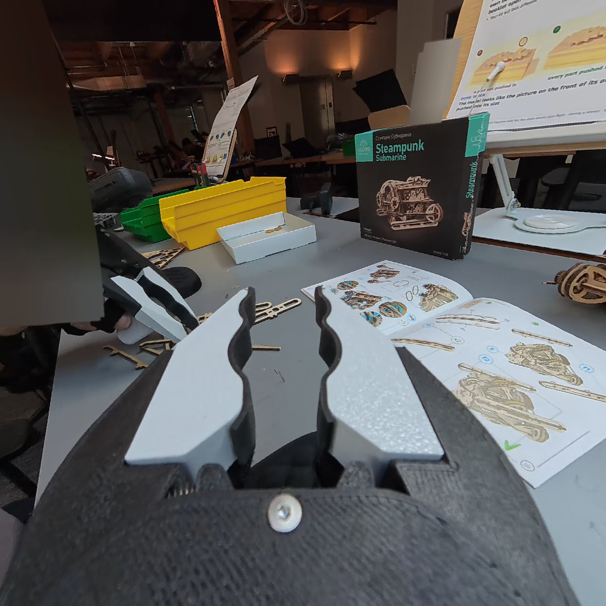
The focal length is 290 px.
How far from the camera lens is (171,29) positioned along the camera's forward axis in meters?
4.14

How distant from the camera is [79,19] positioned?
3.60m

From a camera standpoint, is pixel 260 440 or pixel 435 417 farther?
pixel 260 440

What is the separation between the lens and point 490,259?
0.40 meters

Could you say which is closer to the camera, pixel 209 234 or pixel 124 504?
pixel 124 504

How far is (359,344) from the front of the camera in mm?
96

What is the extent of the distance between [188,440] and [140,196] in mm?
284

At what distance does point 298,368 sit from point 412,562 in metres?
0.23

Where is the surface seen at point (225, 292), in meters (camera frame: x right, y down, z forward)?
(-0.120, -0.013, 0.437)

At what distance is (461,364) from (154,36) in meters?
5.78

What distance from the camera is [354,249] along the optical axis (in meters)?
0.52

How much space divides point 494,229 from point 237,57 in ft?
19.19

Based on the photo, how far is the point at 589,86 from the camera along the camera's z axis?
1.097 ft

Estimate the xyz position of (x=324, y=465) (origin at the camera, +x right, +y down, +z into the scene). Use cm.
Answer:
(1.3, 9.7, 16.7)

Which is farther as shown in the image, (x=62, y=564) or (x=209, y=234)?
(x=209, y=234)

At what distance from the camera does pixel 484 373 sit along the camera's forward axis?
0.742 ft

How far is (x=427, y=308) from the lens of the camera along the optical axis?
1.026 ft
